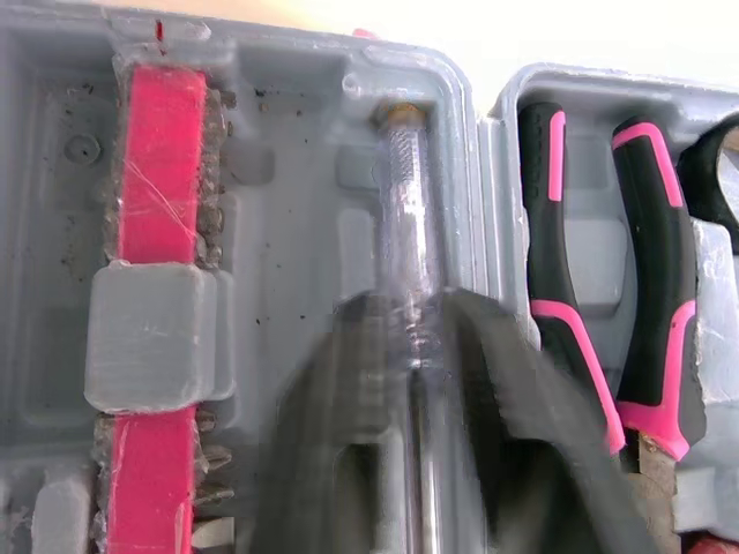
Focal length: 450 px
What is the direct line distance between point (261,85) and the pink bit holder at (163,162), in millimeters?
Somewhere around 33 millimeters.
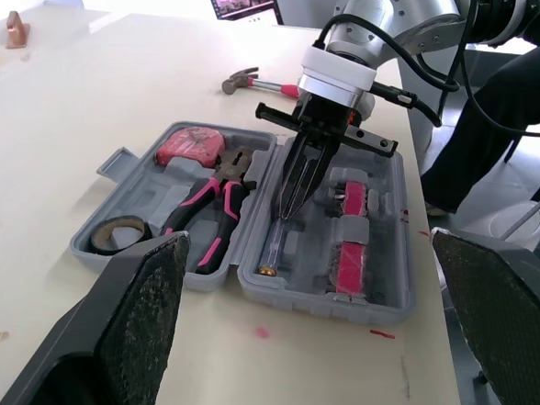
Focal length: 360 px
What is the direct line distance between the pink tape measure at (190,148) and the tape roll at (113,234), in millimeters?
Somewhere around 118 millimeters.
